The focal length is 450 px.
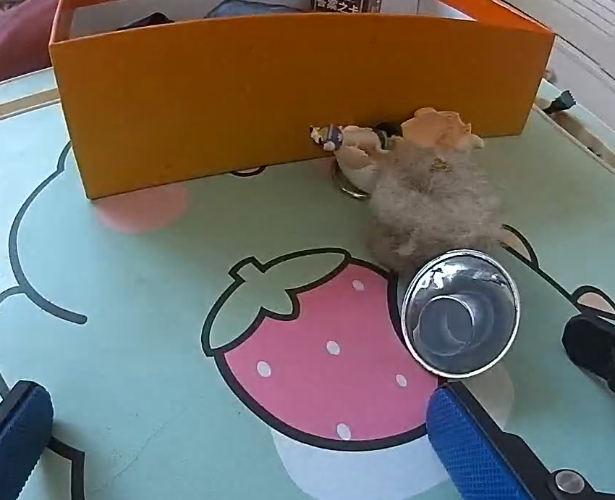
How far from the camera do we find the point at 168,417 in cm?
11.9

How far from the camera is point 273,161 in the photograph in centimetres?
20.5

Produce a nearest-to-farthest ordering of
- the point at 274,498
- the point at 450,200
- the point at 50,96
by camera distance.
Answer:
1. the point at 274,498
2. the point at 450,200
3. the point at 50,96

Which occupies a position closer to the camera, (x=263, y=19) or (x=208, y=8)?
(x=263, y=19)

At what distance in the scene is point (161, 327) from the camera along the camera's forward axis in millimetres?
140

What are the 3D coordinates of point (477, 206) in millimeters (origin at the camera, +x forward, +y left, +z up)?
(165, -67, 17)

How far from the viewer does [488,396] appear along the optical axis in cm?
13.5

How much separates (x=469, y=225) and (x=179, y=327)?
0.363 ft

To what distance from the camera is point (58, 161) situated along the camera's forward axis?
19.3 centimetres

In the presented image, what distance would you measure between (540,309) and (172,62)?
6.83 inches

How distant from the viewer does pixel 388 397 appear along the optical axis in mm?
134

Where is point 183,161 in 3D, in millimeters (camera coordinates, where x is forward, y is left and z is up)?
(186, 53, 39)

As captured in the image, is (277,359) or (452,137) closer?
(277,359)

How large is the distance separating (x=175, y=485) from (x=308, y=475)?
1.48 inches

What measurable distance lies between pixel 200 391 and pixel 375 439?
55mm

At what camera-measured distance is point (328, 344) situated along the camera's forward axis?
0.475 feet

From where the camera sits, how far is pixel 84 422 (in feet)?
0.367

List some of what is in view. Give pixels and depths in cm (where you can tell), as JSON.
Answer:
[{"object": "furry brown plush keychain", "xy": [435, 209], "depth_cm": 16.4}, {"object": "orange box", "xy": [298, 86], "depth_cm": 17.9}, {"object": "shiny metal cup", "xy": [461, 314]}]
